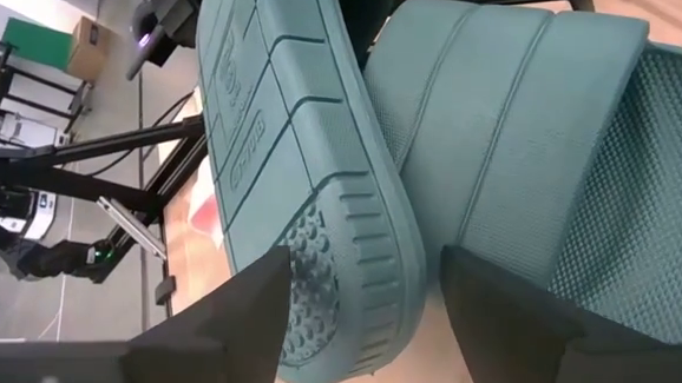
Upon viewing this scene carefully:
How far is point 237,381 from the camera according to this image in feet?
0.202

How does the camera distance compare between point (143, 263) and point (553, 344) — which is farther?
point (143, 263)

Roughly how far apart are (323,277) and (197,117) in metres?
0.556

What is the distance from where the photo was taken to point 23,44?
3415mm

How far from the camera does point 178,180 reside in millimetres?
664

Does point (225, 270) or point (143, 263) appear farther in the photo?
point (143, 263)

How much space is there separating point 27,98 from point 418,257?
449.5 cm

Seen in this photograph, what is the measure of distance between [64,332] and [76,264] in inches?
133.02

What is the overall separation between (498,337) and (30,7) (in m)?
4.864

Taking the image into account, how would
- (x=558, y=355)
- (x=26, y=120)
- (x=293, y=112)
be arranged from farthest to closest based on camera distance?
(x=26, y=120) > (x=293, y=112) > (x=558, y=355)

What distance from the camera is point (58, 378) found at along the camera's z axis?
0.035m

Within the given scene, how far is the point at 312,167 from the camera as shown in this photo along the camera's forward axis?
0.350ft

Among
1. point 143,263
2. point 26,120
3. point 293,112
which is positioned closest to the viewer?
point 293,112

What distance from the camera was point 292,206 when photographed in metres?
0.115

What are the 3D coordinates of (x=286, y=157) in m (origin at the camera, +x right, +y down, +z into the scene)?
(-0.017, -0.011, 0.118)

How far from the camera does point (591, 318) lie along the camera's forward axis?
0.066 meters

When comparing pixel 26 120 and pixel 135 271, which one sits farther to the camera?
pixel 26 120

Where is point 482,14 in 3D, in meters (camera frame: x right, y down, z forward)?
(0.042, -0.053, 0.115)

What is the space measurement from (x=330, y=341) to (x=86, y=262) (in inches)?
33.76

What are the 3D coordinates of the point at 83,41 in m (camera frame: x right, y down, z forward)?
(-2.355, -1.370, 3.431)

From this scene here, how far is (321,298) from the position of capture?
107mm

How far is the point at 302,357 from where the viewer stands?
0.383ft
